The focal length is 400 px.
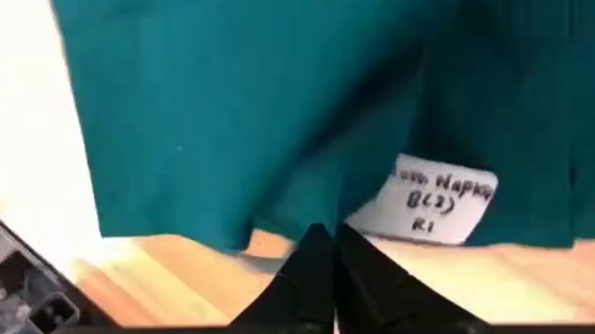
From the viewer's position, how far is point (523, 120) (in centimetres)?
13.3

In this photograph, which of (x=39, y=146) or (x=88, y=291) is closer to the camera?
(x=39, y=146)

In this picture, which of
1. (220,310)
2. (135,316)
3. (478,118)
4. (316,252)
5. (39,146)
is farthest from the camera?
(135,316)

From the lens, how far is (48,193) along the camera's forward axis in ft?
1.216

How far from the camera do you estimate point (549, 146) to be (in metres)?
0.132

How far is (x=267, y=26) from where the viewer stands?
14.9 centimetres

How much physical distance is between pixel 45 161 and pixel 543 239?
36.8cm

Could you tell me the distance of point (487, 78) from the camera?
13.3 cm

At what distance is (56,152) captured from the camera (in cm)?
32.4

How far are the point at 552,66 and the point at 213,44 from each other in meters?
0.122

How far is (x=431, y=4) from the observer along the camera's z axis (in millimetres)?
128

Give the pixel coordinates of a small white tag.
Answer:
(439,196)

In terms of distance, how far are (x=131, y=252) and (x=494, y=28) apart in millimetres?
309

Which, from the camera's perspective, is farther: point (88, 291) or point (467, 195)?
point (88, 291)

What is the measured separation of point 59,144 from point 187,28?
21.2 centimetres

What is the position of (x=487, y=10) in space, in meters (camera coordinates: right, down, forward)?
(0.059, -0.049, 0.125)

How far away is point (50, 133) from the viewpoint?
12.42 inches

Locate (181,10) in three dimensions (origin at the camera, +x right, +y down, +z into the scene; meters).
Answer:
(-0.048, -0.065, 0.166)
